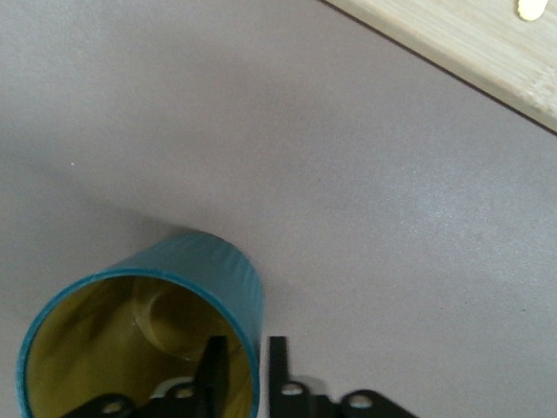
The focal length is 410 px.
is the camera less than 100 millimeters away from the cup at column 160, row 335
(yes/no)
No
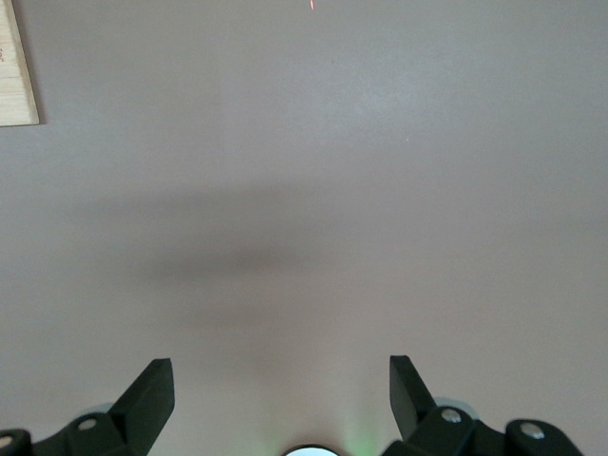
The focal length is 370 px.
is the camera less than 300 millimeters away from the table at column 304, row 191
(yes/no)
No
